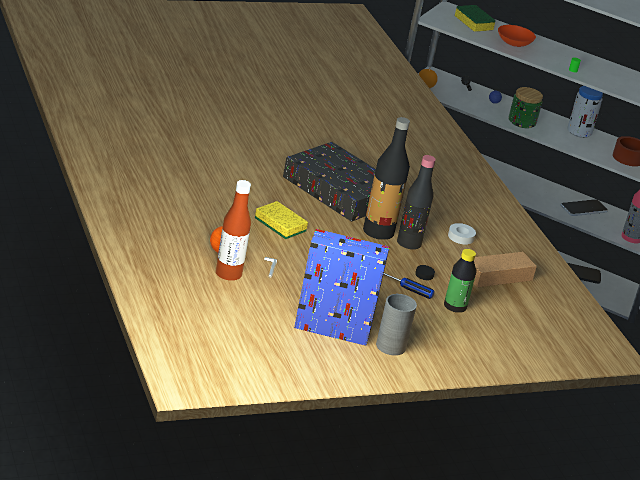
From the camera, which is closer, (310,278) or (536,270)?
(310,278)

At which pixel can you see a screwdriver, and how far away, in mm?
(415, 287), 3575 mm

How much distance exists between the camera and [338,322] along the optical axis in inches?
132.37

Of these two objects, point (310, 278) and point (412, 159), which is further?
point (412, 159)

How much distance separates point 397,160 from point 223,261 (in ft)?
1.59

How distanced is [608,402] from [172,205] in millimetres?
1453

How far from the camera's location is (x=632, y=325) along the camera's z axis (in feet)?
15.73

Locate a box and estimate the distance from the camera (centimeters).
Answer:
[503, 269], 365.7 centimeters

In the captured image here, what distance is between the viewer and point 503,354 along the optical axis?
3441 millimetres

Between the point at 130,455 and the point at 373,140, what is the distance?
1032 mm

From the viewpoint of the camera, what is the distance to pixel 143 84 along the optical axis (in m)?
4.22

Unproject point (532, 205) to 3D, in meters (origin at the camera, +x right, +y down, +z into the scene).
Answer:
(0.646, -0.105, 4.836)

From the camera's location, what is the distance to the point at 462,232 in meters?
3.84

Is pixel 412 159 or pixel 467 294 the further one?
pixel 412 159

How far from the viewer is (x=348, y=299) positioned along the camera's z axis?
332.9 cm

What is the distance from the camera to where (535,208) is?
482.4 centimetres

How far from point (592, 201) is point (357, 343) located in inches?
68.43

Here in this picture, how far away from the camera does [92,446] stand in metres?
3.91

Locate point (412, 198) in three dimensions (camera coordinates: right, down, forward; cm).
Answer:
(21.4, -9.6, 368.0)
